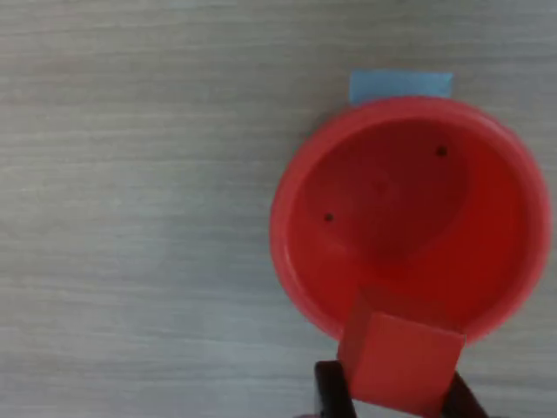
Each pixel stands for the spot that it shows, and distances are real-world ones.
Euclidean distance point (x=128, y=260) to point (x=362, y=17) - 165 mm
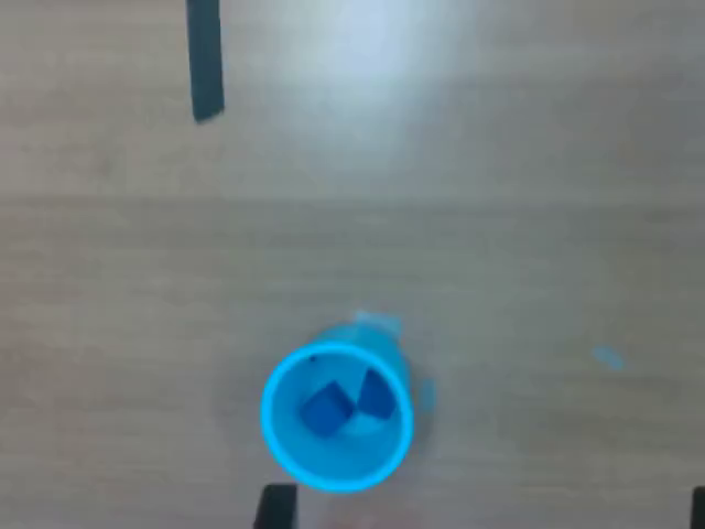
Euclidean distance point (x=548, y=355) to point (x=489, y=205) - 113 mm
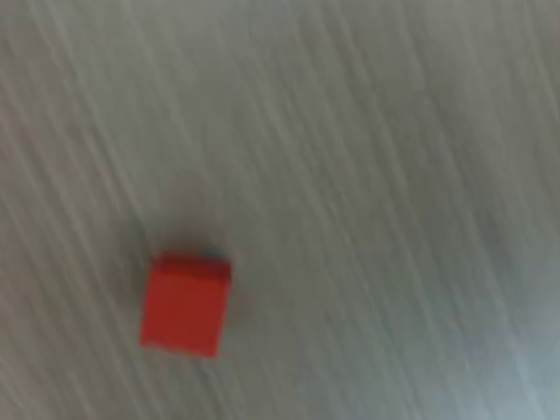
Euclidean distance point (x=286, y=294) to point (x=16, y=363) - 94 mm
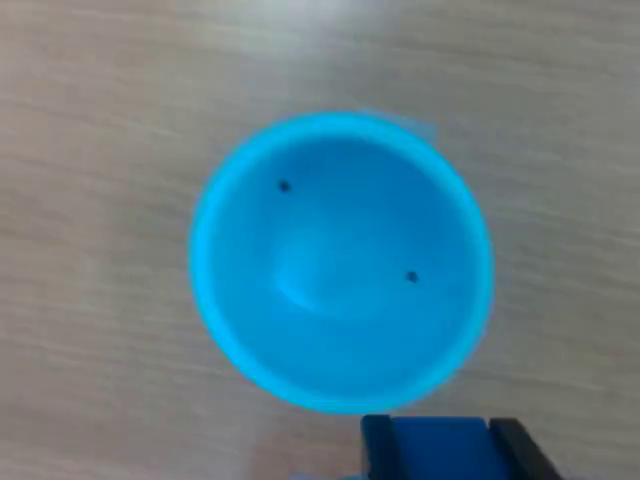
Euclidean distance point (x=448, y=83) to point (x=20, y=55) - 186 mm
